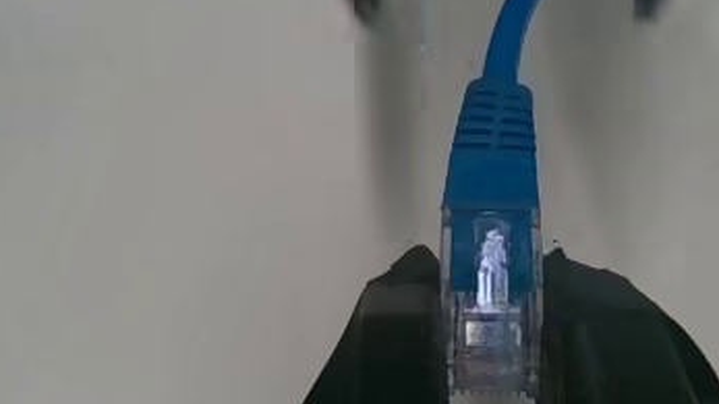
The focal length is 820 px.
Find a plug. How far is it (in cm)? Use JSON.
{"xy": [492, 193], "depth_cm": 9.5}
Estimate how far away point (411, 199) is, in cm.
18.3
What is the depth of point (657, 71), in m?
0.19
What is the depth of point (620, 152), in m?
0.18
